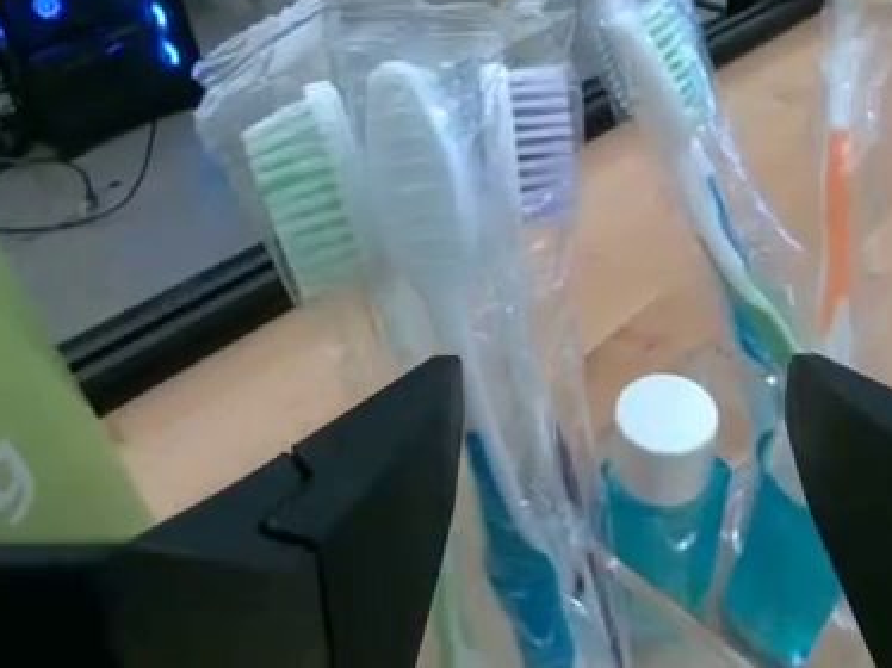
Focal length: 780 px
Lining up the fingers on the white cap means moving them 0.02m right and 0.03m down.
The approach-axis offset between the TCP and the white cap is 0.05m.
